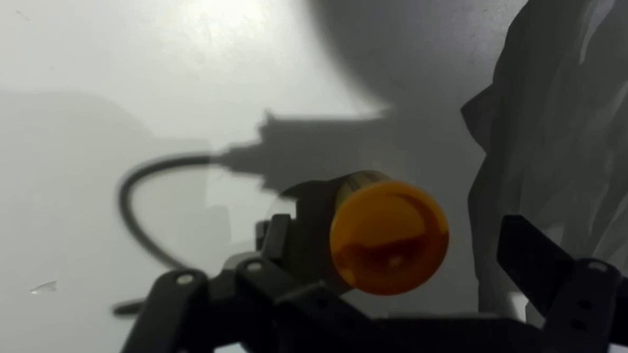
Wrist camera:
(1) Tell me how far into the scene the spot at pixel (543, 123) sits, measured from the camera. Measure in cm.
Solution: 19.4 cm
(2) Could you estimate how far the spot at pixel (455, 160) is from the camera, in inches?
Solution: 8.5 in
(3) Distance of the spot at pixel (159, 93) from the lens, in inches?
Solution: 7.9 in
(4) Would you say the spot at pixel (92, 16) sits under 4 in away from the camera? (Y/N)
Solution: N
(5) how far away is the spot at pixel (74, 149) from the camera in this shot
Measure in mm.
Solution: 205 mm
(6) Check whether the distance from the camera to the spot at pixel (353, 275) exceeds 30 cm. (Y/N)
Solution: N
